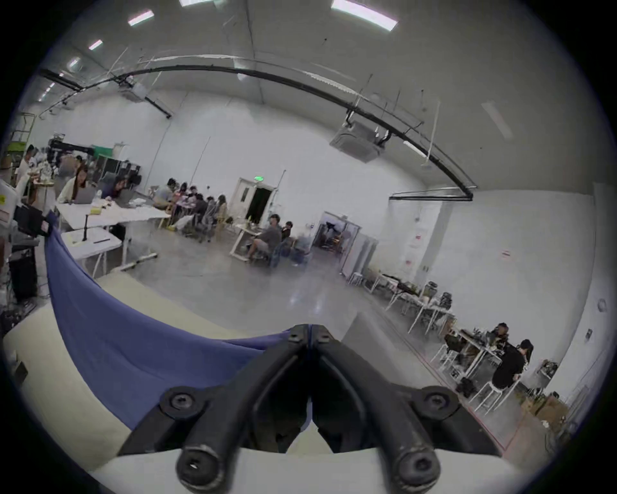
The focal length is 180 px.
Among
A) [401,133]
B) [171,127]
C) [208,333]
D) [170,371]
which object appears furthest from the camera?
[171,127]

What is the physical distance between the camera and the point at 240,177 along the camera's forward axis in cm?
628.7

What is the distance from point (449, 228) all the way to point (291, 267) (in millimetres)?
6494

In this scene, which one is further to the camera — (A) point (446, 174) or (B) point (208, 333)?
(A) point (446, 174)

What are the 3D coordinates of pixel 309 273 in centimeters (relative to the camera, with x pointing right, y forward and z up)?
(3.5, 567.5, -81.9)

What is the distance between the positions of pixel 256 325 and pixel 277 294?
117.9 cm

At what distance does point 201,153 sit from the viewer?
5896mm

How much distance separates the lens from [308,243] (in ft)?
21.356

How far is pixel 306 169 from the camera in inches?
255.88

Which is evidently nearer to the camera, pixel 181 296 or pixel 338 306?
pixel 181 296

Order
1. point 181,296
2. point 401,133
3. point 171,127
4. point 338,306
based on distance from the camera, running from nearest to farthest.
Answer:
point 181,296 → point 401,133 → point 338,306 → point 171,127

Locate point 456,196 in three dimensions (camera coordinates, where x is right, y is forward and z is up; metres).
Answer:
(4.107, 3.842, 1.394)

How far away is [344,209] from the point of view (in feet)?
22.685

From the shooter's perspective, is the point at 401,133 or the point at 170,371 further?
the point at 401,133

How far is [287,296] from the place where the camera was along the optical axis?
347.9 cm

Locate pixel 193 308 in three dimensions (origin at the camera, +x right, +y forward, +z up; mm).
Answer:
(-1417, 1885, -759)

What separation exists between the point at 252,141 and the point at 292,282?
217.13 inches

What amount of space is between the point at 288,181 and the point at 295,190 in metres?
0.434

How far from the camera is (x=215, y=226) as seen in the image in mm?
4825

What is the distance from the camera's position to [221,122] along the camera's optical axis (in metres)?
5.754

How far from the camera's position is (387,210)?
23.123ft

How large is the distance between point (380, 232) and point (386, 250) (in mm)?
781

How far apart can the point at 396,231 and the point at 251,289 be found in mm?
6343
